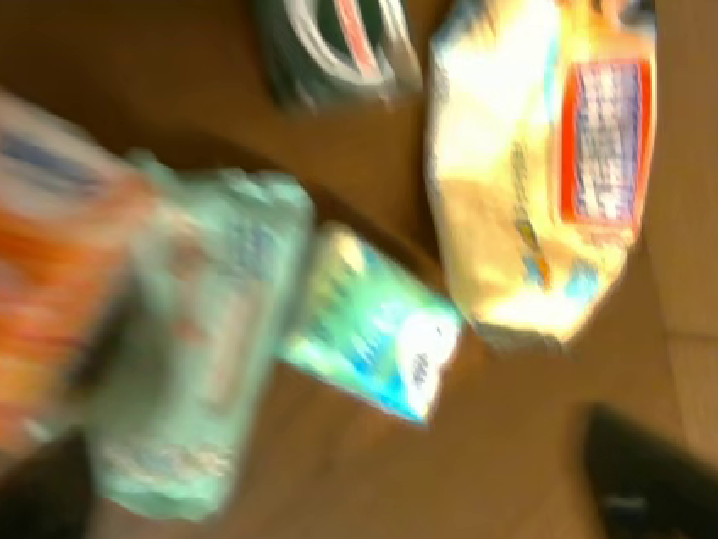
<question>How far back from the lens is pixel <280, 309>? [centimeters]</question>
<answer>Approximately 20 cm</answer>
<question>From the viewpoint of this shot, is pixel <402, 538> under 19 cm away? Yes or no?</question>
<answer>No</answer>
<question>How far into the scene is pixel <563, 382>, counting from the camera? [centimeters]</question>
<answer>Approximately 34 cm</answer>
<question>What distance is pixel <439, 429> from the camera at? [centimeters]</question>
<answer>Approximately 28 cm</answer>
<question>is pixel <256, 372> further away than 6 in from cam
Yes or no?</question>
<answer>Yes</answer>
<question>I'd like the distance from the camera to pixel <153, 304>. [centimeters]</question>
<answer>Approximately 16 cm</answer>
